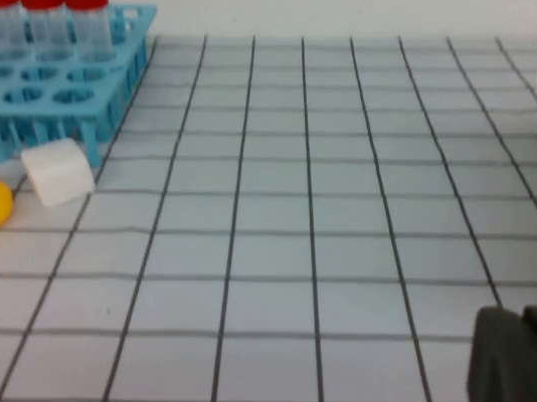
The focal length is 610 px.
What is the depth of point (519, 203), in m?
0.391
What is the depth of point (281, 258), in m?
0.344
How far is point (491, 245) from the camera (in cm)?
35.7
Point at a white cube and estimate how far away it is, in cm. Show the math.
Position in the image: (56, 165)
Edges: (47, 143), (69, 199)
Size in the image = sqrt((69 - 47)**2 + (199 - 143)**2) = 60 px
Actual size ~ 3.7 cm
Distance = focal length * actual size / size in the image = 610 * 3.7 / 60 = 37.6 cm
